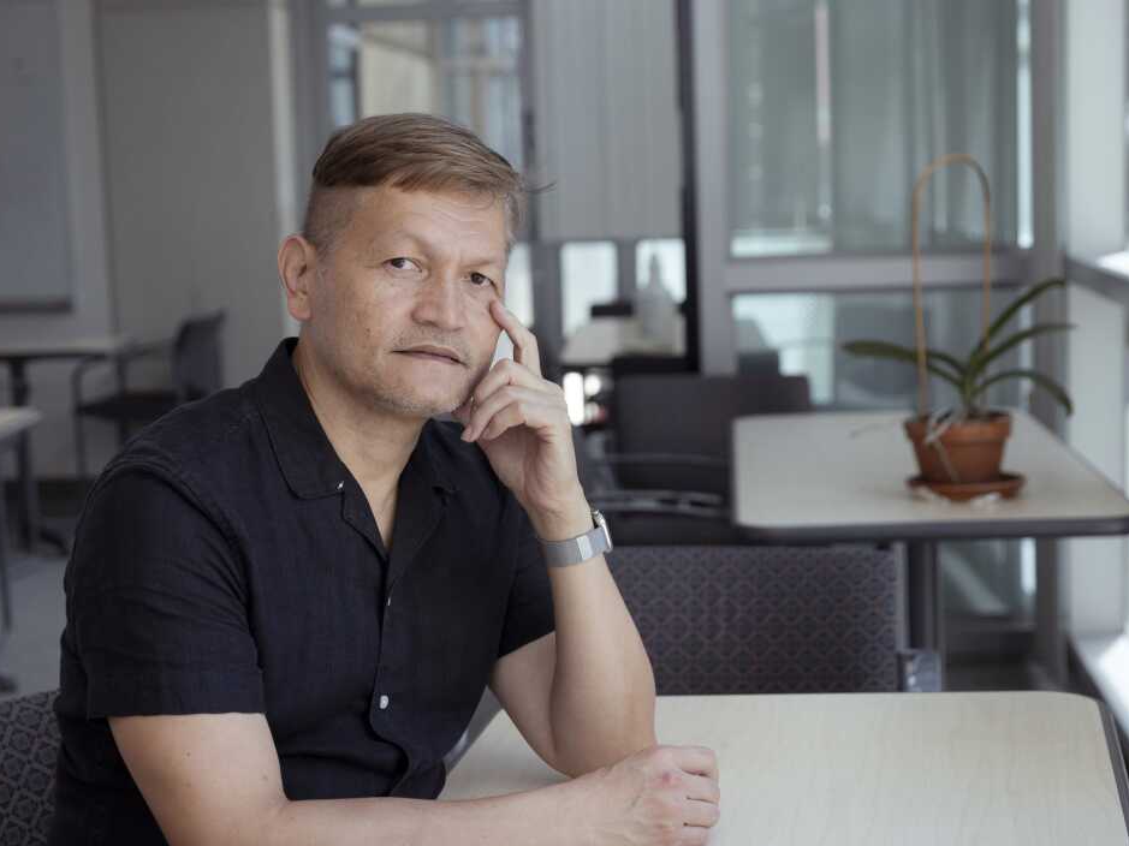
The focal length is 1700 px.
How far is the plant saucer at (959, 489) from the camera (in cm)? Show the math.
Edge pixels: (906, 484), (1025, 481)
Actual span ≈ 20.5 cm
Span in the image = √((1025 − 906)² + (484 − 481)²) = 119 px
Distance from the camera = focal length × actual span ÷ span in the image = 1700 × 20.5 ÷ 119 = 292.9 cm
